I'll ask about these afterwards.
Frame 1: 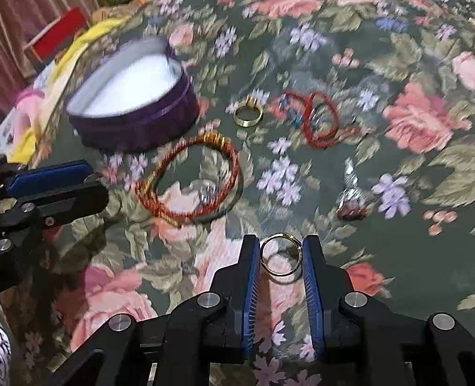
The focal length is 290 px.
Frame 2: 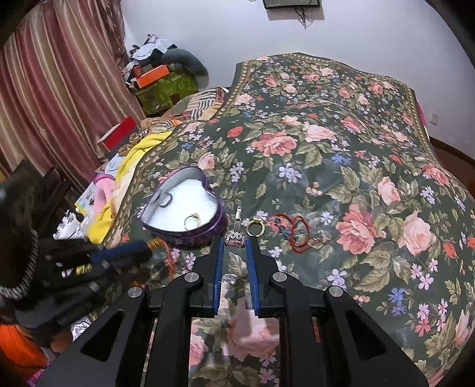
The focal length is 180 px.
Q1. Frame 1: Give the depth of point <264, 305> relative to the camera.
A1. Point <264, 305> sits about 12.5 centimetres away.

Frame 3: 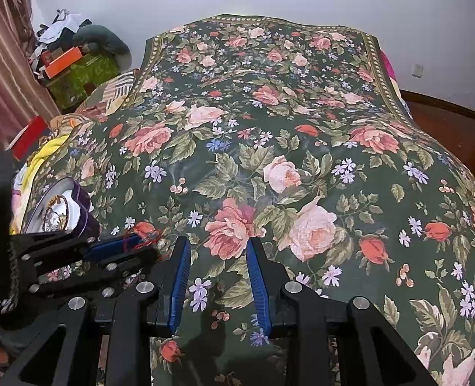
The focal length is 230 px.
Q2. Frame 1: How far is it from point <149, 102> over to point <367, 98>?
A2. I get 14.0 centimetres.

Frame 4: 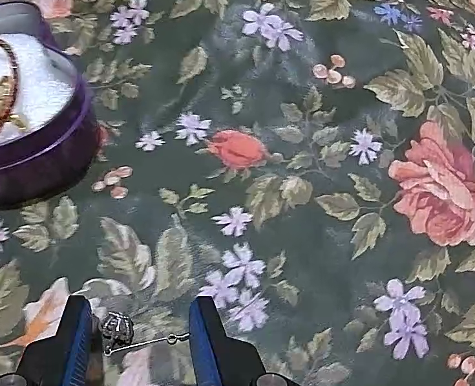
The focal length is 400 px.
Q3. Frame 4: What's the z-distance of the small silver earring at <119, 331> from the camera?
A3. 12.0 centimetres or so.

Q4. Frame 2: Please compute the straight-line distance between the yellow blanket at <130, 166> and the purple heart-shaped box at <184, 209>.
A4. Best guess: 29.1 centimetres.

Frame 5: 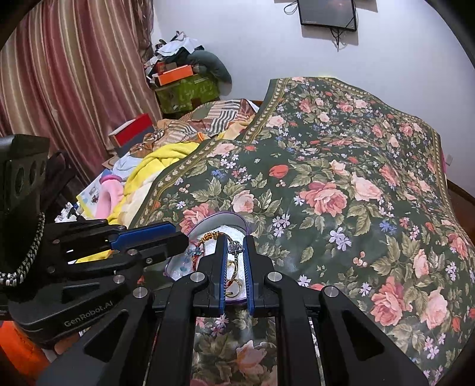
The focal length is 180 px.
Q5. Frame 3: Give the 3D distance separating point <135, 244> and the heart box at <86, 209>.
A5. I'd say 7.6 centimetres.

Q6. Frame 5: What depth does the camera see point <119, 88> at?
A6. The depth is 125.8 centimetres.

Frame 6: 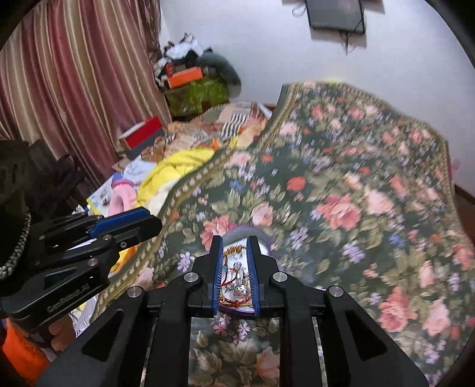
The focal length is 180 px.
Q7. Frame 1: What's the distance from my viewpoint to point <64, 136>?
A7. I'd say 22.0 centimetres.

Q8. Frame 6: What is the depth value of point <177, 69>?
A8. Roughly 121.4 centimetres from the viewpoint.

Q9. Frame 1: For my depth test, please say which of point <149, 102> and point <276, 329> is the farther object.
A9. My answer is point <149, 102>.

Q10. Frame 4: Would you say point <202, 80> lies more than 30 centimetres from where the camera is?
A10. No

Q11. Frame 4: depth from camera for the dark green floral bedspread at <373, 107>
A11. 16.9 centimetres from the camera.

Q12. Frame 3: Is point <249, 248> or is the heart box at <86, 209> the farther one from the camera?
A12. Farther: the heart box at <86, 209>

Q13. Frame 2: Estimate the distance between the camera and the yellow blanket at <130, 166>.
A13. Close to 40.8 centimetres.

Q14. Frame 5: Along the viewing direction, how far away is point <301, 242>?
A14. Approximately 19.3 centimetres.

